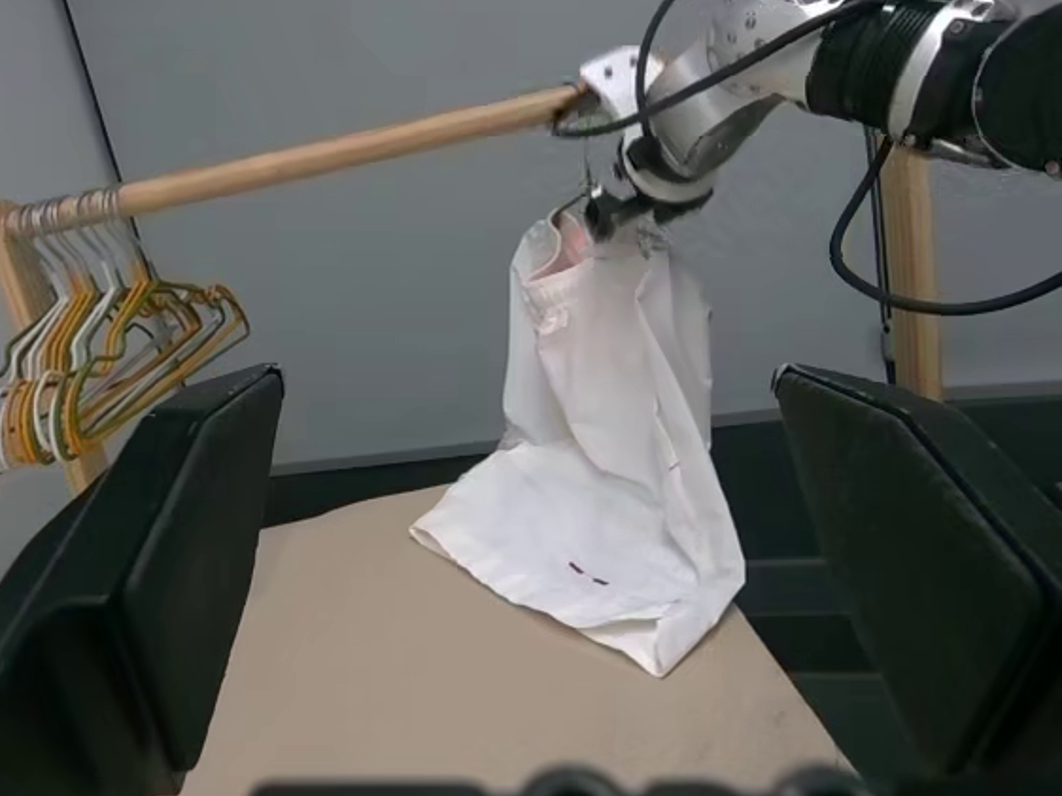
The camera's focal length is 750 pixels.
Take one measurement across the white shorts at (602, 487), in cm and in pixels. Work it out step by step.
Actual size: about 25.0 cm
Endpoints: (553, 617), (686, 269)
Size in pixels = sqrt((686 - 553)^2 + (617 - 269)^2) = 373 px
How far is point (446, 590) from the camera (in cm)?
50.1
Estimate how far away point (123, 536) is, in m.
0.06
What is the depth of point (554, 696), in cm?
38.4
